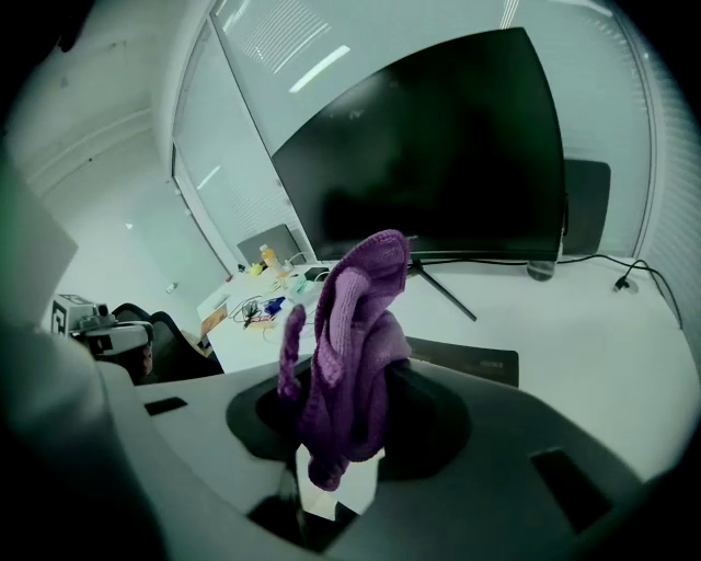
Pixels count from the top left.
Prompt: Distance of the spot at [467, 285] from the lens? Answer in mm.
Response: 357

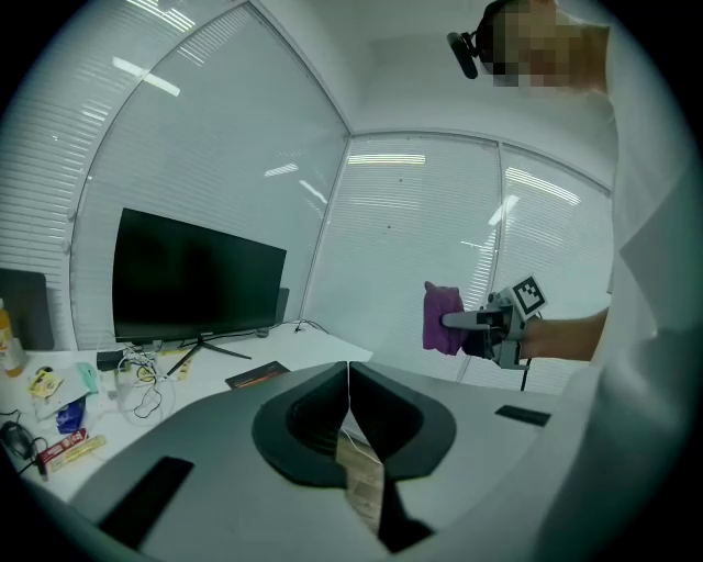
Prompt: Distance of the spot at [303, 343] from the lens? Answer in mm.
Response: 890

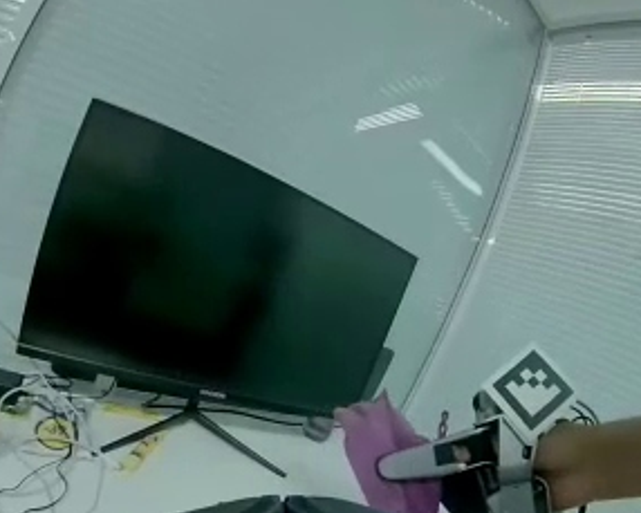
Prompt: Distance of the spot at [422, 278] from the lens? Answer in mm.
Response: 1016

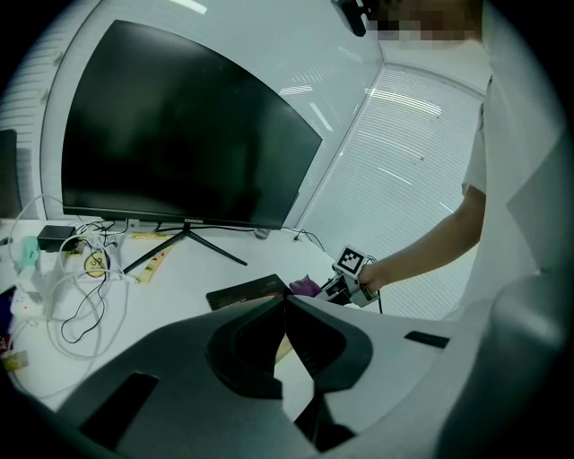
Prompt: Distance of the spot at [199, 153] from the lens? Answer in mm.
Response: 227

